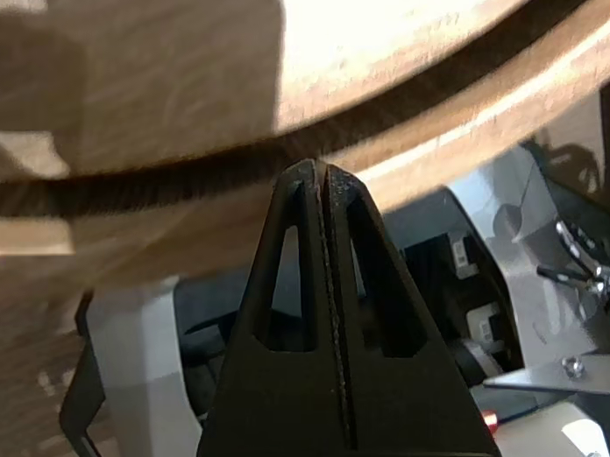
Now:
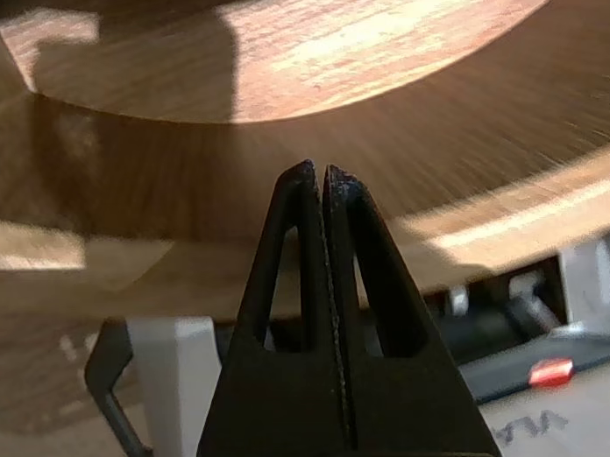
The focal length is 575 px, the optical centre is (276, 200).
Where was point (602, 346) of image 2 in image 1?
[525, 399]
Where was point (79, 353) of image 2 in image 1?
[56, 388]
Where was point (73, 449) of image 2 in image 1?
out of view
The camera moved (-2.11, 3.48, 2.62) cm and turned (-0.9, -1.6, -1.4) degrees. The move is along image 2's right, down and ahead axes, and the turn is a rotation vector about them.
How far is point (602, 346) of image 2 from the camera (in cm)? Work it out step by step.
Match in image 1: (525, 399)
Lens distortion: small
Corrected for the turn = (525, 399) rotated by (0.9, 1.6, 1.4) degrees = (538, 398)
Parallax in x = 538 - 602 = -64 px
Pixels from centre = 538 - 276 = 262 px
Depth = (focal length * move right - pixels from centre * move ahead) / parallax = (575 * (-2.11) - 262 * 2.62) / (-64) = (-1213.25 - 686.44) / (-64) = -1899.69 / (-64) = 29.7 cm
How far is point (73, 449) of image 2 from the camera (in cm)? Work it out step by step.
Match in image 1: out of view, so can't triangulate
Estimated depth: about 88.7 cm
